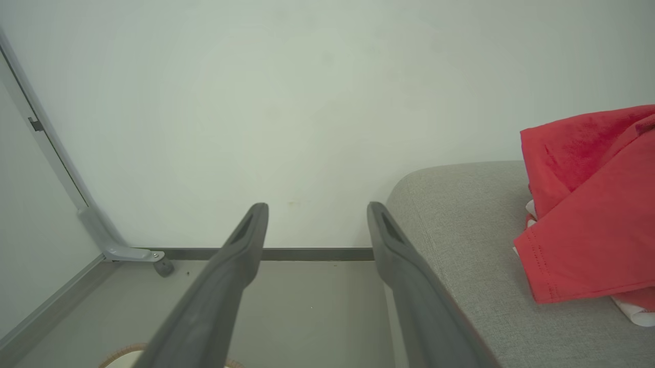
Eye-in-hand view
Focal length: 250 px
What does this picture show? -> Two grey gripper fingers point toward a pale wall, with red fabric lying on a grey upholstered piece of furniture at the right and a wheeled metal stand at the left.
Guess how far the spot at column 68, row 164 is from the lens. Measure in millimeters. Roughly is fine. -> 702 millimetres
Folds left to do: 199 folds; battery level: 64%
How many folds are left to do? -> There are 199 folds left to do.
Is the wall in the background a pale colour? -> Yes, the wall is pale.
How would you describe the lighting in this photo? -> Even and fairly soft
